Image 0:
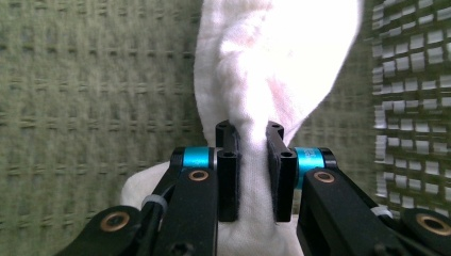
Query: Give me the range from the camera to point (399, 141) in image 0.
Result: 157 millimeters
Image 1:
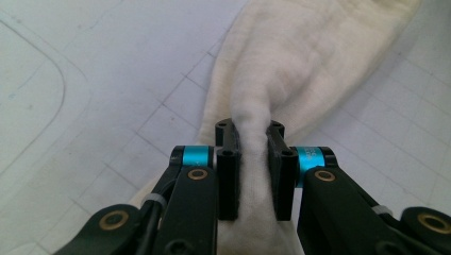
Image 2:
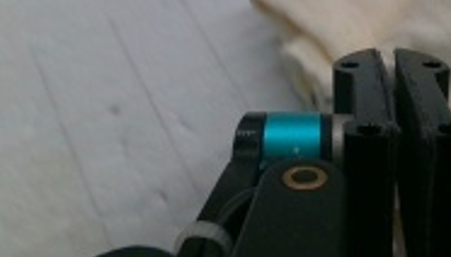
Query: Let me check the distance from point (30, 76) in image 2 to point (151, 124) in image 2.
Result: 32 millimeters
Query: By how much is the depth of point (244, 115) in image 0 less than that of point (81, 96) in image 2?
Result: 40 millimeters
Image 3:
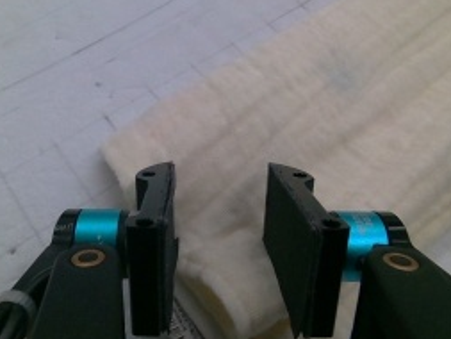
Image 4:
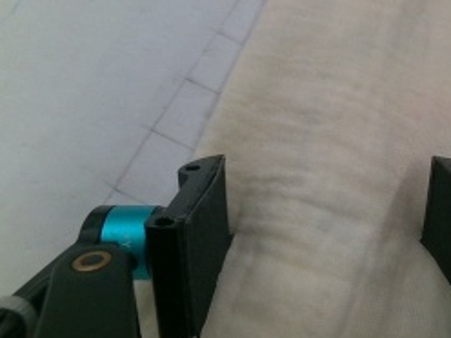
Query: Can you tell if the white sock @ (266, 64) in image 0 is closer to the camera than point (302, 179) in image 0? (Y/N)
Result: N
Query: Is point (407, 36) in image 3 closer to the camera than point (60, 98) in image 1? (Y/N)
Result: N
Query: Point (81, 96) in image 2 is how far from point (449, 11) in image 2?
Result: 88 millimeters
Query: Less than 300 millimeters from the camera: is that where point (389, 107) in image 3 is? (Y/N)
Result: Y
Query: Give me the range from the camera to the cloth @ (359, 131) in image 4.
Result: 117 millimeters
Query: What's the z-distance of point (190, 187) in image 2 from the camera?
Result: 122 millimeters
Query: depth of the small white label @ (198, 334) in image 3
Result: 87 millimeters
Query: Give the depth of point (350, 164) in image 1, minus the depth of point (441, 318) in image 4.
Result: 22 millimeters
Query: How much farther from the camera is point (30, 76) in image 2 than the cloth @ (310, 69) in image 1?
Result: 30 millimeters
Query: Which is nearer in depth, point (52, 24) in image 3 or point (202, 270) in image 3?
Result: point (202, 270) in image 3
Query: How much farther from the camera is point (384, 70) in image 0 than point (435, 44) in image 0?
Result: 32 millimeters
